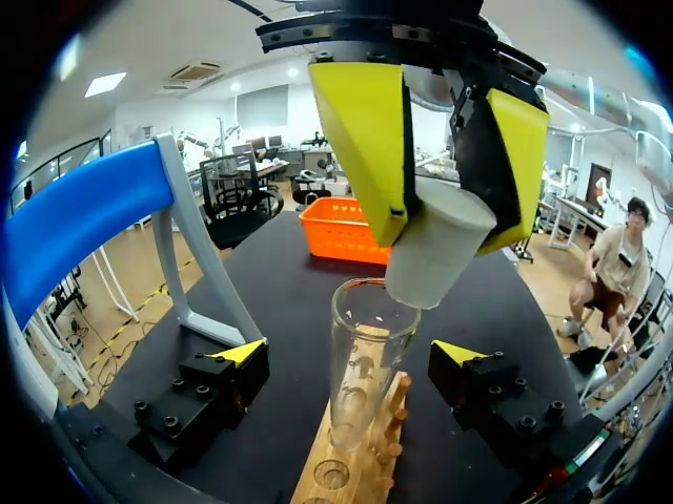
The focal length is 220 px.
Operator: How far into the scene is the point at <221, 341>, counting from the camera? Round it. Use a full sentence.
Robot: Seen from the camera, the point at <221, 341> lies at a depth of 26 centimeters.
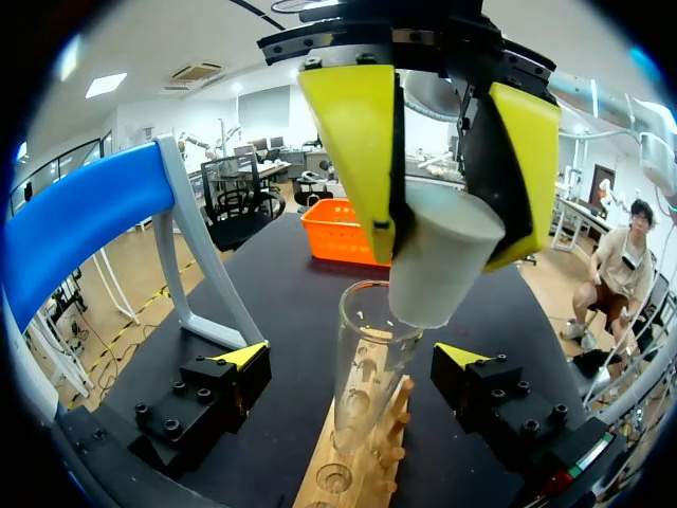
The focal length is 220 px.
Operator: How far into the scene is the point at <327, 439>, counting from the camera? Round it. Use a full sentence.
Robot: Seen from the camera, the point at <327, 439> lies at a depth of 17 centimeters.
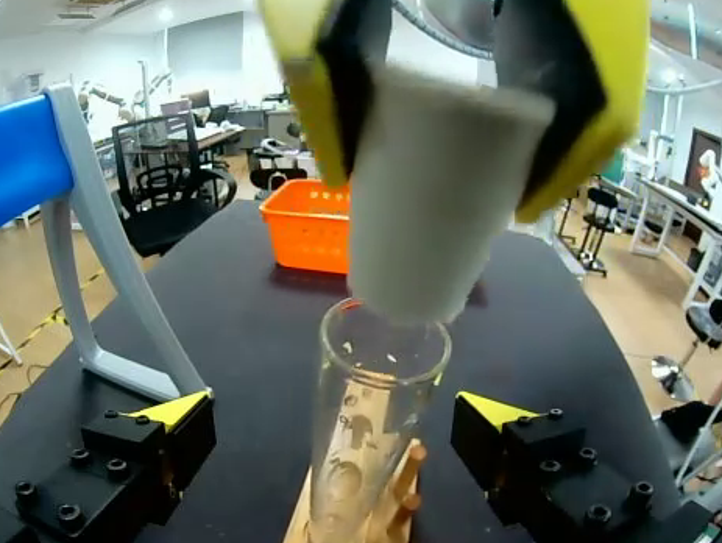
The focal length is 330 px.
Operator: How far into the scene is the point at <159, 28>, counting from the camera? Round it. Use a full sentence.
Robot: Seen from the camera, the point at <159, 28> lies at a depth of 386 centimeters.
